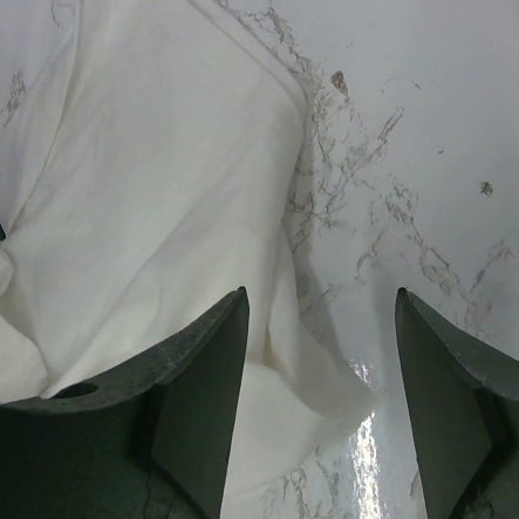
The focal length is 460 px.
If the hand keeps moving straight where it points, how far until the fingertips are level with the white fabric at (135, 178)? Answer in centimeters. 13.0 centimetres in the pointing direction.
lateral offset of the white fabric from the gripper fingers? Answer in centimeters. Looks like 11.5 centimetres to the left.
